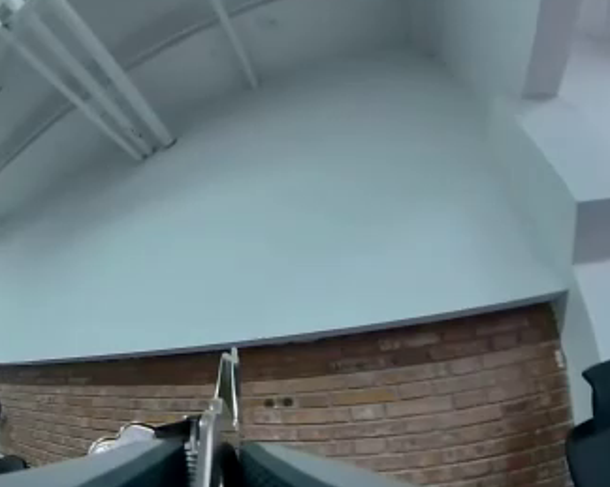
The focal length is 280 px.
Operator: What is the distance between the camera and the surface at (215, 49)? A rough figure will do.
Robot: The depth is 164 cm.
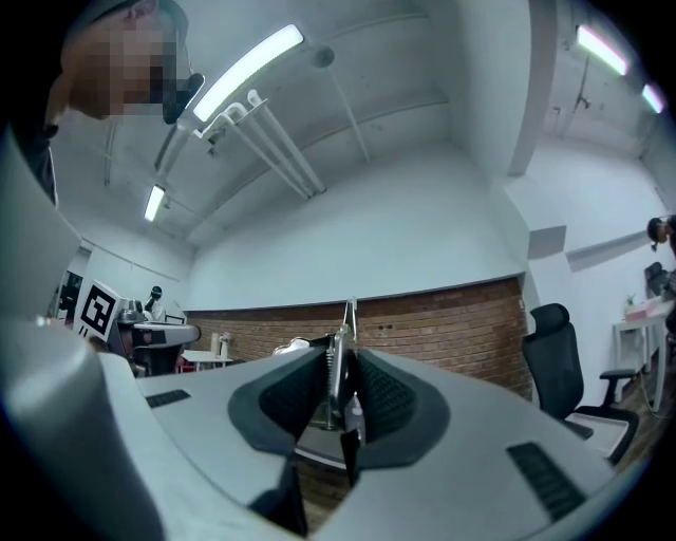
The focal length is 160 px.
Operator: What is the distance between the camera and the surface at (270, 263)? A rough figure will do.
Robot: The depth is 182 cm.
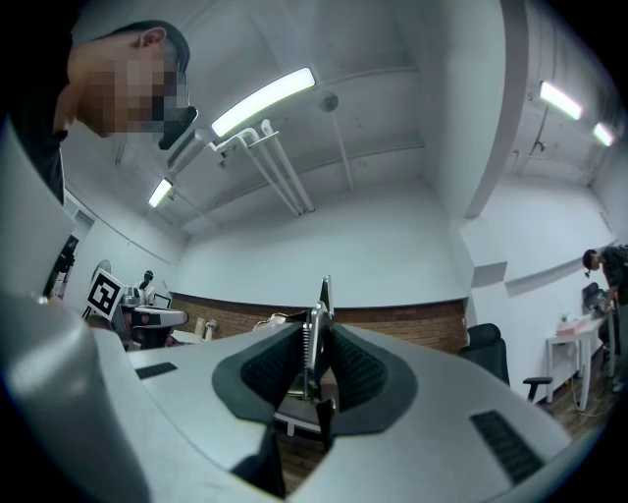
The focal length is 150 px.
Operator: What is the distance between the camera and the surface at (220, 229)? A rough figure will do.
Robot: The depth is 307 cm.
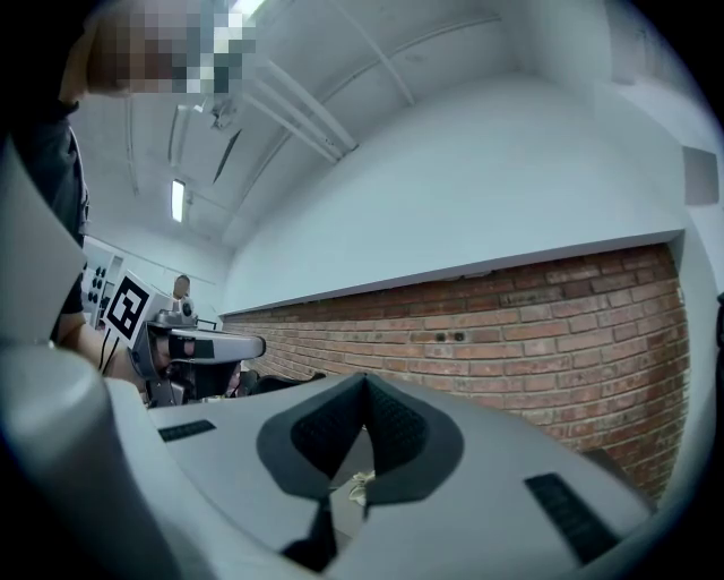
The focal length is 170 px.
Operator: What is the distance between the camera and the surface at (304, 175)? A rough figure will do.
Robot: The depth is 190 cm.
